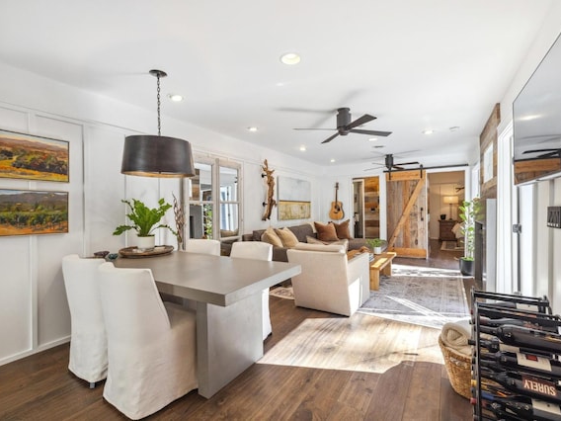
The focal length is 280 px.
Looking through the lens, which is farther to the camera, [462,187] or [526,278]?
[462,187]

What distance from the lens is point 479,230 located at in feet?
14.6

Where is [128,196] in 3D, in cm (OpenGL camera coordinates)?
(-178, 17, -335)

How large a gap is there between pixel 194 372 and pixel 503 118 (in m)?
3.88

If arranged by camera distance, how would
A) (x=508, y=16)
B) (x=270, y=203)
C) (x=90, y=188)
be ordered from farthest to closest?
1. (x=270, y=203)
2. (x=90, y=188)
3. (x=508, y=16)

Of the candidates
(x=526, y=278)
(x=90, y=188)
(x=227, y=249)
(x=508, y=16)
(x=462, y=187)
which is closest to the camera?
(x=508, y=16)

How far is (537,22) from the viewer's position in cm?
191

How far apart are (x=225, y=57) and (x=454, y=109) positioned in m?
2.98

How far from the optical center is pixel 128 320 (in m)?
1.70

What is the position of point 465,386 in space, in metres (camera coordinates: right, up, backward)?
(1.22, -1.16, -1.84)

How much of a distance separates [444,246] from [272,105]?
7.84m

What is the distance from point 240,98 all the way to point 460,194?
367 inches

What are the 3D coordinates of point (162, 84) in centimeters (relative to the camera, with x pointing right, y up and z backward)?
(-118, 126, -284)

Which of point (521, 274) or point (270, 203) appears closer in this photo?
point (521, 274)

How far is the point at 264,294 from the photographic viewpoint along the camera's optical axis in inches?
109

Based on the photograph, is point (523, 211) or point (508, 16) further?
point (523, 211)

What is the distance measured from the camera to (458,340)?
6.37 feet

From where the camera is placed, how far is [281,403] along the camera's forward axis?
1877 mm

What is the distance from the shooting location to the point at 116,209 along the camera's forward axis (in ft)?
10.6

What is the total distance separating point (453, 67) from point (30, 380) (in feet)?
14.3

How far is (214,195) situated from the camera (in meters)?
4.58

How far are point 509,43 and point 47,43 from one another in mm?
3508

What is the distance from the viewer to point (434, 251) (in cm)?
795
